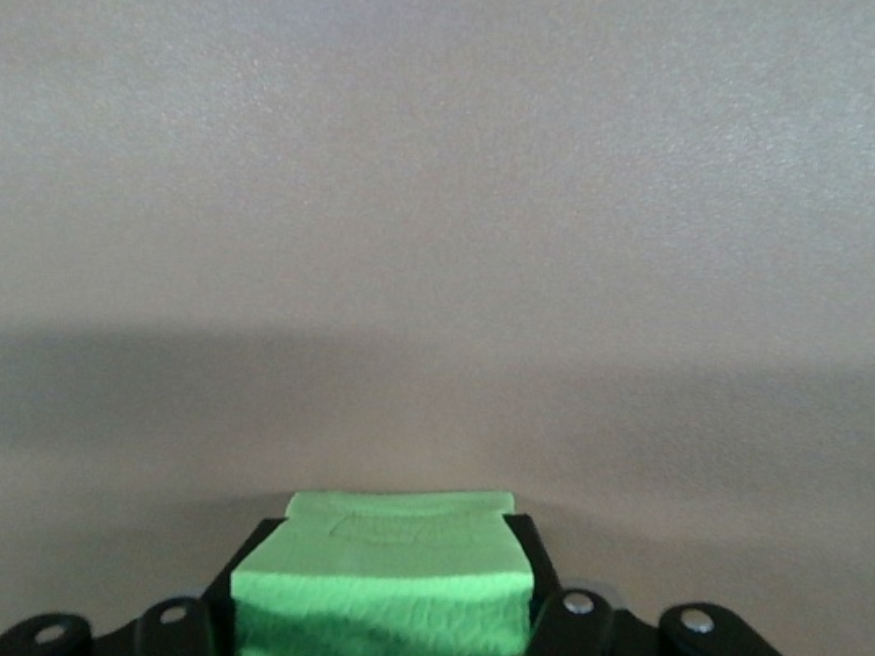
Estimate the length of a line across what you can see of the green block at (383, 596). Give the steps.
True size: about 5.6 cm
Opposite edges: (233, 596), (530, 596)
Size in pixels = 530 - 233 = 297 px
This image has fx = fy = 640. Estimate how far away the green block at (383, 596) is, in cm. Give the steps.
Distance = focal length * true size / size in pixels = 640 * 5.6 / 297 = 12.1 cm
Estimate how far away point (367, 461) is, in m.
0.175
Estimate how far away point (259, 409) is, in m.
0.175
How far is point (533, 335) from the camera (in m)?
0.169
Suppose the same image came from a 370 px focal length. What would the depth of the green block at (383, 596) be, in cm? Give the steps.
Distance = focal length * true size / size in pixels = 370 * 5.6 / 297 = 7.0 cm
